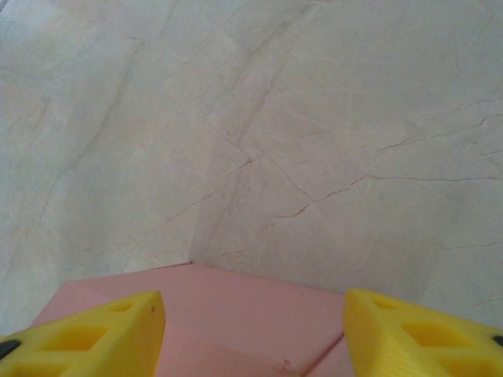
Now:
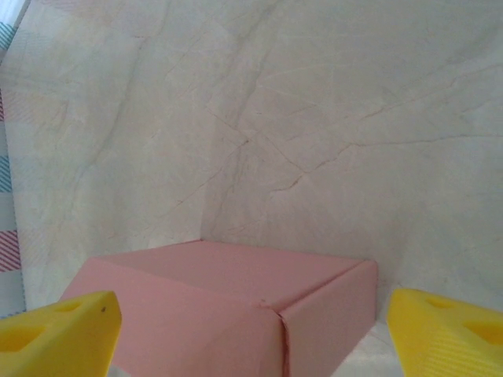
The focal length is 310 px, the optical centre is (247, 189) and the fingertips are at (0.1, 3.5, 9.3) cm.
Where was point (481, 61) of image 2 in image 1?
out of view
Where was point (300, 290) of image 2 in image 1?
[322, 347]
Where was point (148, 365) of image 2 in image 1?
out of view
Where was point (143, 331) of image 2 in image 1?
out of view
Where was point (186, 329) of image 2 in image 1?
out of view
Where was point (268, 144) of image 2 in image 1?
[273, 167]
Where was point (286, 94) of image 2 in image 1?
[297, 116]
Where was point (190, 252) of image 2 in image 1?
[182, 279]
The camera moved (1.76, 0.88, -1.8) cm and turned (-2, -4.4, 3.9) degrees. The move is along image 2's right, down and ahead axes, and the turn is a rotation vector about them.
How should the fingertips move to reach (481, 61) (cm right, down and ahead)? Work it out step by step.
Same point in image 1: out of view, so can't triangulate
Depth ~ 15.0 cm
Right of the camera = (x - centre x) * depth / focal length = (481 - 247) * 15.0 / 310 = 11.3 cm
Down from the camera = (y - centre y) * depth / focal length = (61 - 189) * 15.0 / 310 = -6.2 cm
Offset = (right, down, depth) - fingertips = (11.3, -6.2, 15.0) - (0.1, 3.5, 9.3) = (11.2, -9.7, 5.7) cm
Between the fingers? no
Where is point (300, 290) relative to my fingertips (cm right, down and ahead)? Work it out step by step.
Same point in image 1: (322, 347)
Lens distortion: small
Corrected for the turn = (322, 347) rotated by (2, 4.4, -3.9) degrees = (357, 331)
Shift in x = 357 - 300 = 57 px
Pixels from centre = 357 - 247 = 110 px
Depth = (focal length * move right - pixels from centre * move ahead) / shift = (310 * 1.76 - 110 * (-1.8)) / 57 = (545.6 - (-198)) / 57 = 743.6 / 57 = 13.0 cm
Right of the camera = (x - centre x) * depth / focal length = (300 - 247) * 13.0 / 310 = 2.2 cm
Down from the camera = (y - centre y) * depth / focal length = (290 - 189) * 13.0 / 310 = 4.2 cm
Offset = (right, down, depth) - fingertips = (2.2, 4.2, 13.0) - (0.1, 3.5, 9.3) = (2.1, 0.7, 3.7) cm
Between the fingers? no
